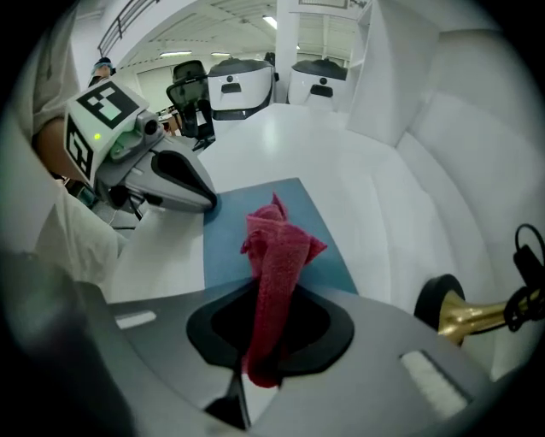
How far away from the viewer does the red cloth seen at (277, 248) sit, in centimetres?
9.0
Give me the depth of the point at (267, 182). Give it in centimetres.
19.4
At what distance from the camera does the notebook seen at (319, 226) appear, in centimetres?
15.4
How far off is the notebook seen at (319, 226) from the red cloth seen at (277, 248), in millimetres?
84
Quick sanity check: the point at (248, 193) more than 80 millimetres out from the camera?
yes
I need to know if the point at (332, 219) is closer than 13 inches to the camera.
yes
